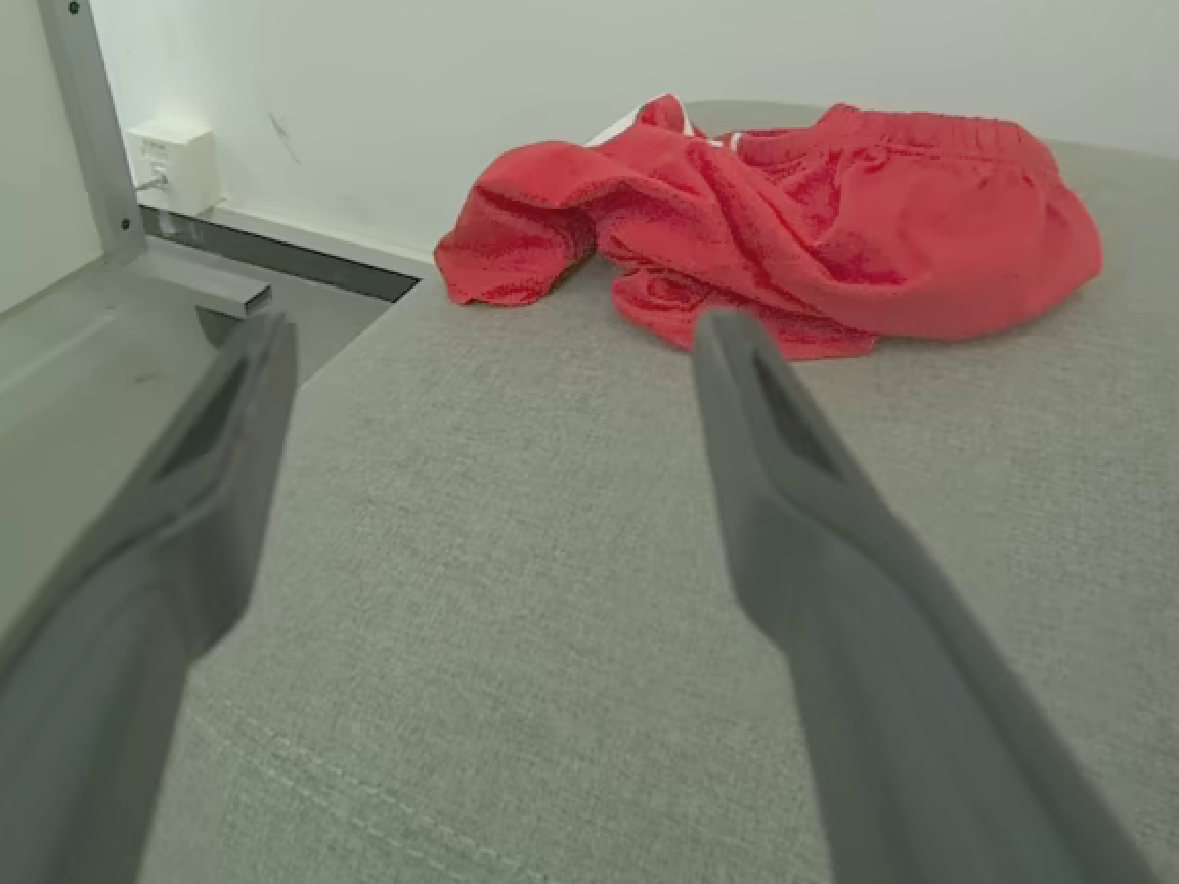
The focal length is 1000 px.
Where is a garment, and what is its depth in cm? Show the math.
Location: (866, 226)
Opposite edges: (461, 214), (1099, 244)
Span in the image = sqrt((1099 - 461)^2 + (244 - 214)^2) = 639 px
True span ≈ 24.3 cm
Depth = focal length * true span / span in the image = 1000 * 24.3 / 639 = 38.0 cm
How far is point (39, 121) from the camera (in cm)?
91.8
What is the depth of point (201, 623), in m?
0.083
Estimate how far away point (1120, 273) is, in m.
0.387
